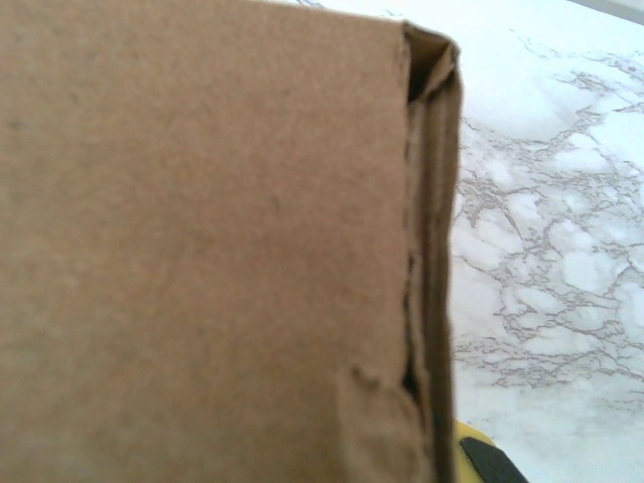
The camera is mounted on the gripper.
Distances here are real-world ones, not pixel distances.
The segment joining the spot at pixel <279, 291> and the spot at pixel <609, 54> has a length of 31.5 centimeters.
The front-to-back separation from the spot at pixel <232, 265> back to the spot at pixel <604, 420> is 12.7 centimeters.
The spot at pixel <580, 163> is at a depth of 23.2 centimeters.
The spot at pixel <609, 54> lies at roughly 26.4 centimeters from the camera.
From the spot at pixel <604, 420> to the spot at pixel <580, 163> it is 14.1 centimeters.
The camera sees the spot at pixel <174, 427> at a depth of 5.2 centimeters.
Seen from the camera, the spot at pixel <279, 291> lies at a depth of 6.0 centimeters.
